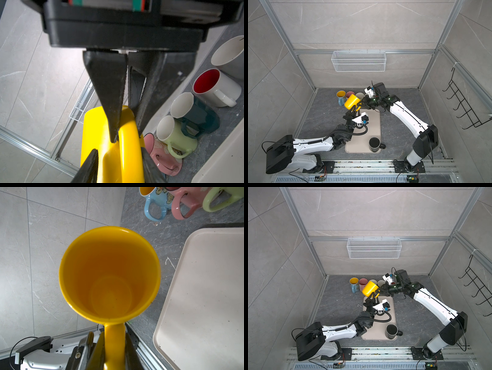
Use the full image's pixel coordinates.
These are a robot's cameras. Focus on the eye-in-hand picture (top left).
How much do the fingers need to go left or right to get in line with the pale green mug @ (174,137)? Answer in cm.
Right: 16.8 cm
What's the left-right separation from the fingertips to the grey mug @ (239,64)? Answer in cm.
Right: 29.3 cm
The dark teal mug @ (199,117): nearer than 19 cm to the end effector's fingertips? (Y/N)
N
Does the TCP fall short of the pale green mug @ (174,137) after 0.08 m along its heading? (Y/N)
Y
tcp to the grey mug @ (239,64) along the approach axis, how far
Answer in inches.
7.7 in
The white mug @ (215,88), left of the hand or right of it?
Right
